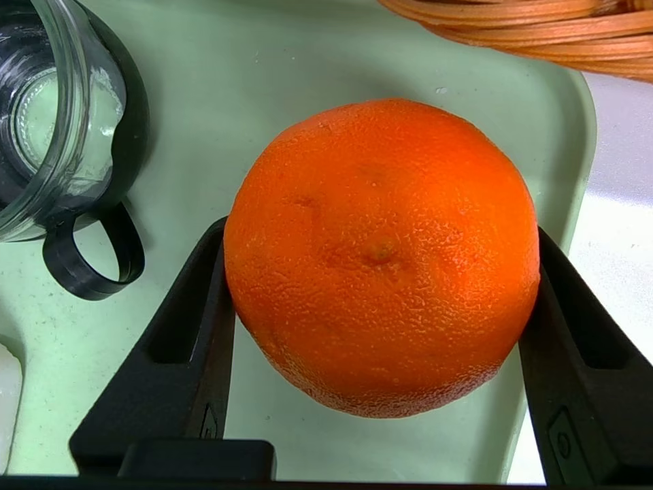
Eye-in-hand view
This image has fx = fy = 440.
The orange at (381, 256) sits 8.3 centimetres from the camera.
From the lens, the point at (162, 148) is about 16.3 centimetres away.
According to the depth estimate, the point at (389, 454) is 15.8 centimetres from the camera.
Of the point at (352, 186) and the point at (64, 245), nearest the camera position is the point at (352, 186).
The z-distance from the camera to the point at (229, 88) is 16.0 centimetres.
